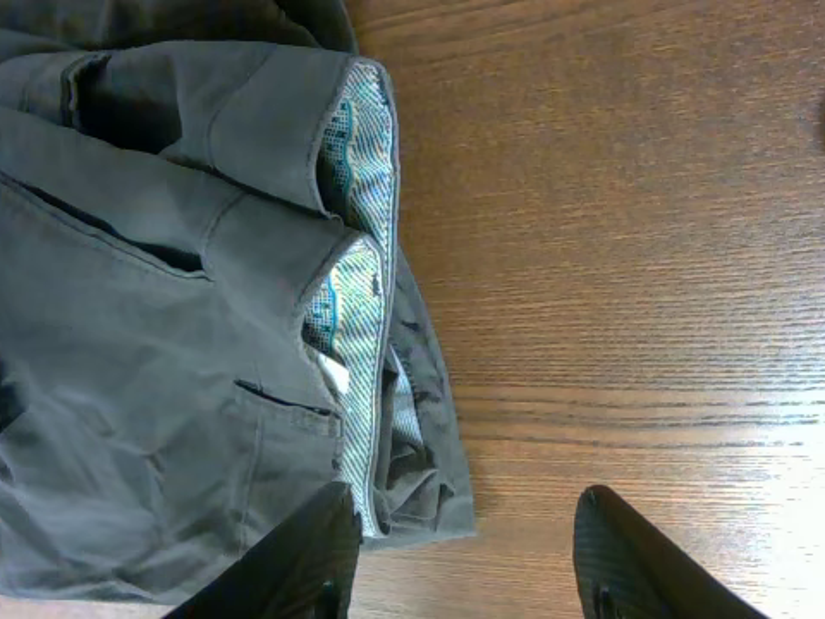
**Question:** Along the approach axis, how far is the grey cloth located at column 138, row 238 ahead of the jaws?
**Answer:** 0.103 m

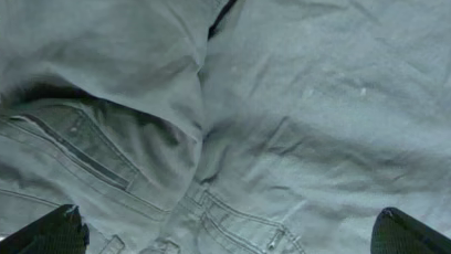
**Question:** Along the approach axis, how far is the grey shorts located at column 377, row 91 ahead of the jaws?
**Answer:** 0.159 m

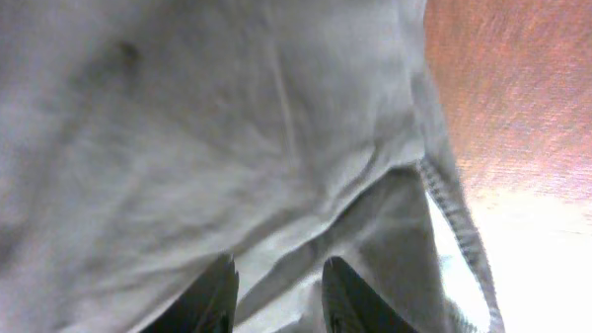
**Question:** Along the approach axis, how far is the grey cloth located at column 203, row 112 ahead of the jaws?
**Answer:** 0.087 m

